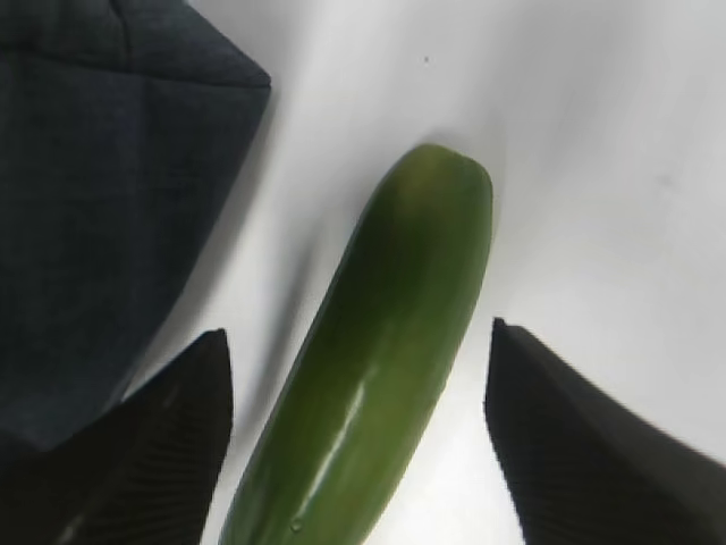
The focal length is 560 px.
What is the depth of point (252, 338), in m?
0.217
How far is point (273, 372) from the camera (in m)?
0.216
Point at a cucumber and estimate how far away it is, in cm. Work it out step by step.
Position in the image: (356, 402)
Edges: (307, 333), (439, 394)
Apparent size = sqrt((439 - 307)^2 + (394 - 333)^2) = 145 px
True size: about 4.5 cm
Depth = focal length * true size / apparent size = 560 * 4.5 / 145 = 17.4 cm
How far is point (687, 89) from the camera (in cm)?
18.7
